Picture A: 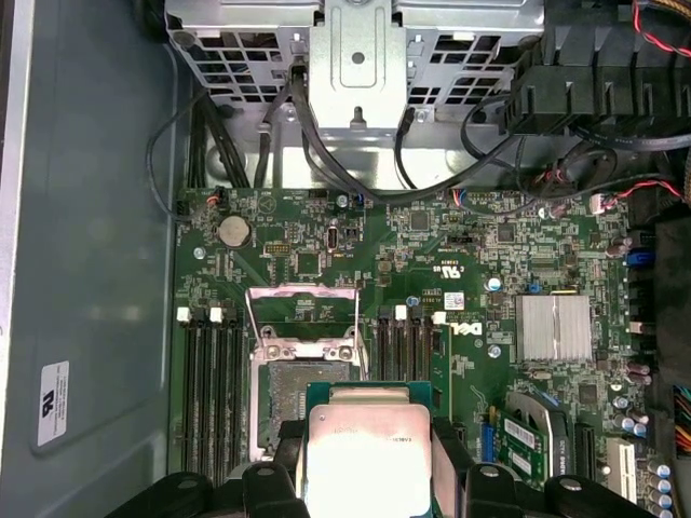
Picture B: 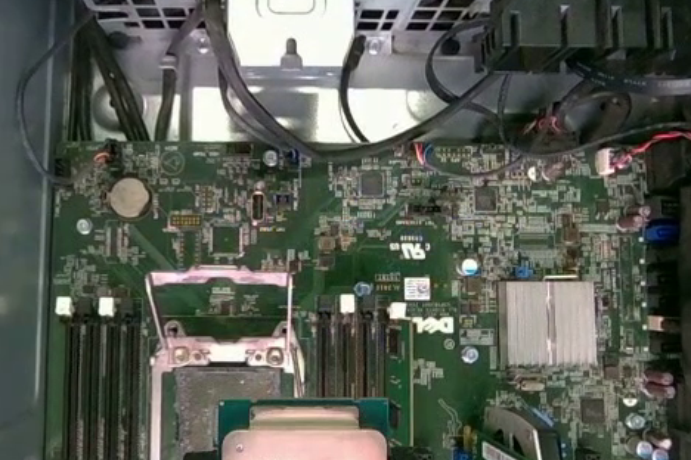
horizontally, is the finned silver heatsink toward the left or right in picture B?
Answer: right
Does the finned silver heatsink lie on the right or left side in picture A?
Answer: right
